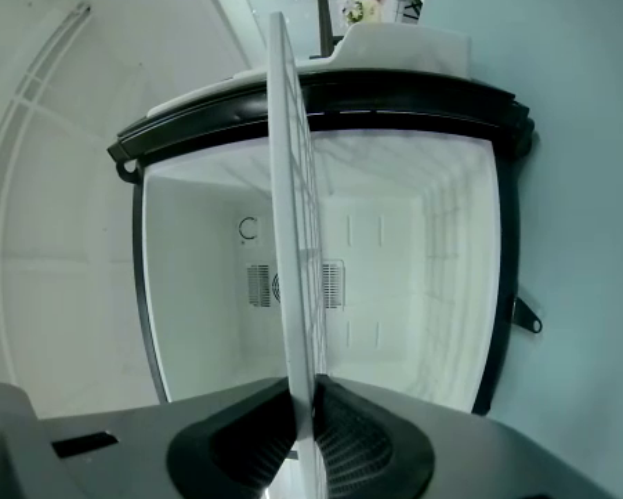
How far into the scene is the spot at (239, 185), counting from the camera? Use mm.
The spot at (239, 185) sits 308 mm from the camera.
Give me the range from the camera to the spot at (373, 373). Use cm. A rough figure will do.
Relative to the camera, the spot at (373, 373) sits at a depth of 38 cm.
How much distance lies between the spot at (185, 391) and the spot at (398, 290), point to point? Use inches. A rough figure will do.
The distance from the spot at (185, 391) to the spot at (398, 290) is 16 in.
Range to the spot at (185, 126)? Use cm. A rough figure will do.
The spot at (185, 126) sits 18 cm from the camera.
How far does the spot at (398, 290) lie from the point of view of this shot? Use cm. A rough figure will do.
In camera coordinates, the spot at (398, 290) has a depth of 38 cm.
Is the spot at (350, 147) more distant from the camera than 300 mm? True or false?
False
